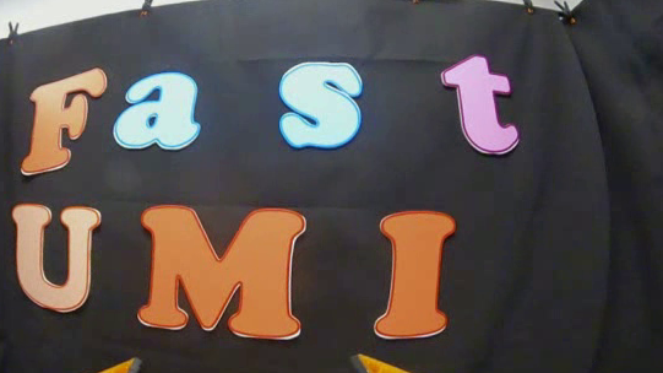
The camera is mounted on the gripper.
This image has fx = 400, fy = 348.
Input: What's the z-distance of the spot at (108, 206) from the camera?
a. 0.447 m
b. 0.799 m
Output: b.
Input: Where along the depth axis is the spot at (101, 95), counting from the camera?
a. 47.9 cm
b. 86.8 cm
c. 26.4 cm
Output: b.
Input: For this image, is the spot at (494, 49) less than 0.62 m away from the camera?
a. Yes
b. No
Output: b.
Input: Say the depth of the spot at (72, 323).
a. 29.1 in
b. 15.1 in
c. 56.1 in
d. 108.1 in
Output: a.
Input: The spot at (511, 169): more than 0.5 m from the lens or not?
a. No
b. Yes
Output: b.
